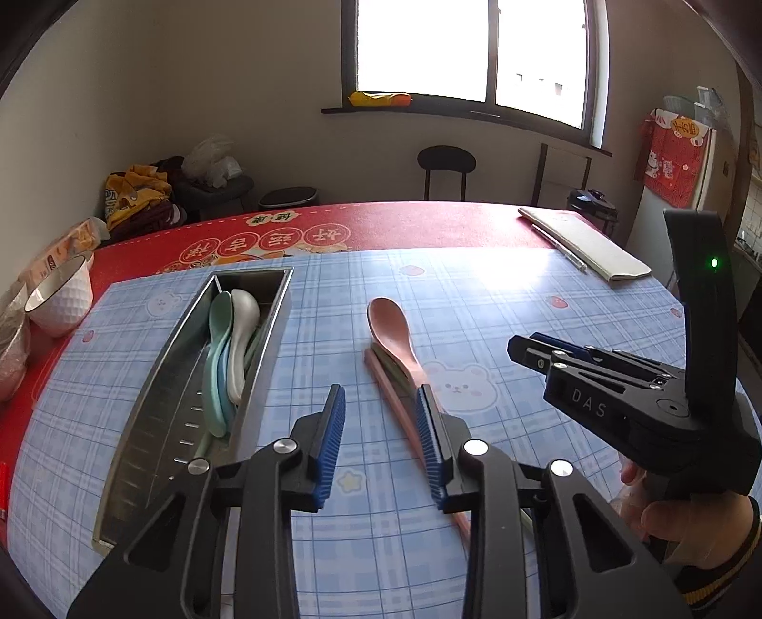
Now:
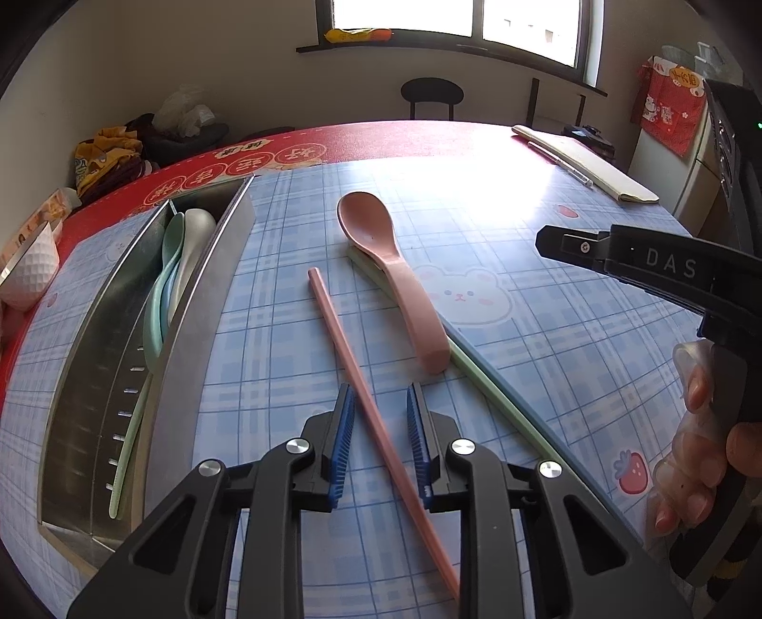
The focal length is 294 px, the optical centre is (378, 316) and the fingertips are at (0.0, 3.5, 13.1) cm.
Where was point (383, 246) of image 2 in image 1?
[401, 348]
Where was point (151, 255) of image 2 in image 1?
[199, 325]
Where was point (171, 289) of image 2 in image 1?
[226, 364]
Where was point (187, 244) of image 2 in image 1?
[237, 324]
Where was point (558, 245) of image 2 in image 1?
[522, 357]
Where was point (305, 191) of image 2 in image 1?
[334, 280]
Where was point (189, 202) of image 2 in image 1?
[233, 281]
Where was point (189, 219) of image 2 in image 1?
[236, 300]
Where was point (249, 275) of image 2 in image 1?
[289, 359]
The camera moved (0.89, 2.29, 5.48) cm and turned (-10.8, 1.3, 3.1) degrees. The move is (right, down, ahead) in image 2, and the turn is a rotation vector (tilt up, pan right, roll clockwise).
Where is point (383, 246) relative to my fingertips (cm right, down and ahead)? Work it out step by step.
Match in image 1: (401, 348)
Lens distortion: small
Without the rotation = (401, 348) rotated by (10.8, -1.3, -3.1) degrees = (394, 291)
Parallax in y = 291 - 246 = 45 px
Pixels from centre = 291 - 316 = -25 px
Depth = (focal length * move down - pixels from centre * move ahead) / parallax = (294 * 2.29 - (-25) * 5.48) / 45 = (673.26 - (-137)) / 45 = 810.26 / 45 = 18.0 cm
Right of the camera = (x - centre x) * depth / focal length = (383 - 378) * 18.0 / 294 = 0.3 cm
Down from the camera = (y - centre y) * depth / focal length = (246 - 316) * 18.0 / 294 = -4.3 cm
Offset = (right, down, depth) - fingertips = (0.3, -4.3, 18.0) - (0.0, 3.5, 13.1) = (0.3, -7.8, 4.9) cm
Between the fingers? no
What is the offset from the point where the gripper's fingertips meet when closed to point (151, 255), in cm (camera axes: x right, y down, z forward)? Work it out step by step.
Match in image 1: (199, 325)
Lens distortion: too large to triangulate
Estimated depth: about 18.3 cm
Right of the camera: about -18.5 cm
Down from the camera: about -5.0 cm
Offset = (right, down, depth) - fingertips = (-18.5, -5.0, 18.3) - (0.0, 3.5, 13.1) = (-18.5, -8.5, 5.2) cm
Between the fingers? no
